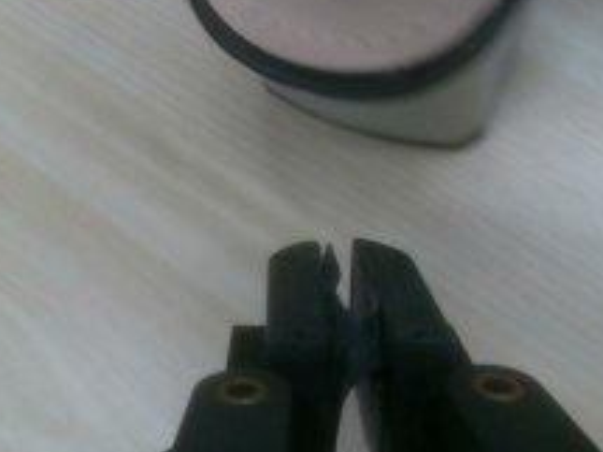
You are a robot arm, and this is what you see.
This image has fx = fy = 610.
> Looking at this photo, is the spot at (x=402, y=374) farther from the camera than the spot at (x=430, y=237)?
no
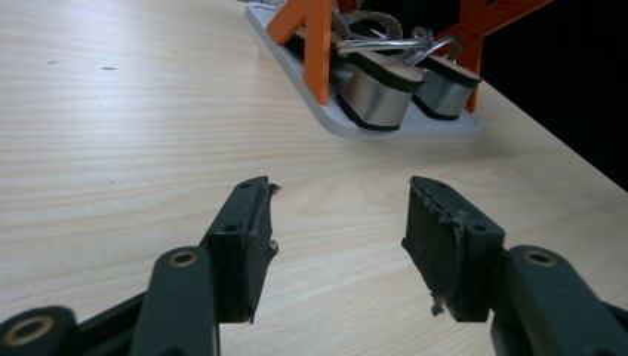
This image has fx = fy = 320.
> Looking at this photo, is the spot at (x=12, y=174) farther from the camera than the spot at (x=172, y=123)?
no
